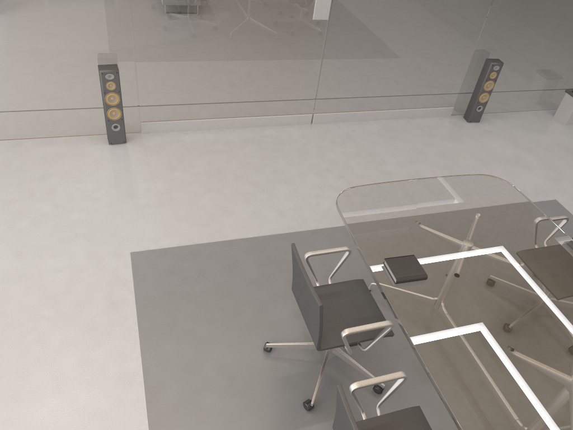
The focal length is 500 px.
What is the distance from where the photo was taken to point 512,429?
6.59 ft

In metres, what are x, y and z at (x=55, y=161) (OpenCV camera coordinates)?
(-1.95, -0.45, 4.18)

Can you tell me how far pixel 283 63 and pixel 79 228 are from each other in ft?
7.70

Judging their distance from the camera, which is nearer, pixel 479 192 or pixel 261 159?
pixel 479 192

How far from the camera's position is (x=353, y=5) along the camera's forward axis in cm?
447

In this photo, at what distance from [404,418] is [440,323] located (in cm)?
47

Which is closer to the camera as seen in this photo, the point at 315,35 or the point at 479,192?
the point at 479,192

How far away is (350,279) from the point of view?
3.53m

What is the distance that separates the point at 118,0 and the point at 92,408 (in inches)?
118

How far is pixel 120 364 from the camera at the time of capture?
282 centimetres

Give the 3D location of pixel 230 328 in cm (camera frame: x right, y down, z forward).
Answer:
(-35, 71, 309)

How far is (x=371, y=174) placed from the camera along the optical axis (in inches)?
180

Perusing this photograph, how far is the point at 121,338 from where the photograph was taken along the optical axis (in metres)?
2.95

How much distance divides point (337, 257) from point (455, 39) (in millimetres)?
2818

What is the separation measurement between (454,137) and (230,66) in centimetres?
250

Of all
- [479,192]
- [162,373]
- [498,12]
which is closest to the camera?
[162,373]

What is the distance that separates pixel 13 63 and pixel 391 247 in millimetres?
3304

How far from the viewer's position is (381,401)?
2.34 meters

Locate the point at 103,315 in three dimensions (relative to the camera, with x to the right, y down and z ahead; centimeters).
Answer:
(-113, 62, 306)

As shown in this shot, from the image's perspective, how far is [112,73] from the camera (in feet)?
13.3

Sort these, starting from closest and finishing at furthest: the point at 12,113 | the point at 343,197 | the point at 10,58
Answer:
the point at 343,197
the point at 10,58
the point at 12,113

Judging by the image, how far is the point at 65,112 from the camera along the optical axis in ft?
14.2
